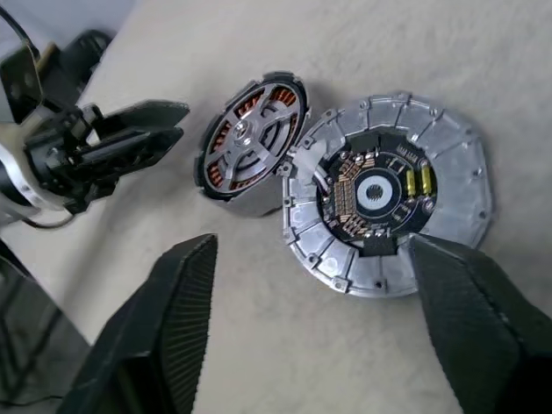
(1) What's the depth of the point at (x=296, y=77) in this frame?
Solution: I'd estimate 18.9 centimeters.
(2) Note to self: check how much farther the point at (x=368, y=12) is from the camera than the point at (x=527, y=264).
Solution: The point at (x=368, y=12) is farther by 9.6 centimeters.
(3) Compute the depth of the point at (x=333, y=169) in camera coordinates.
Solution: Around 15.8 centimeters.
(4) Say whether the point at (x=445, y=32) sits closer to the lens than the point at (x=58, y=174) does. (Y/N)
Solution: Y
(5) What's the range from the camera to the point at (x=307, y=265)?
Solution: It's 14.8 centimeters away.
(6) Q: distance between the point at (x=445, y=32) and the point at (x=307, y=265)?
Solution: Around 12.7 centimeters.
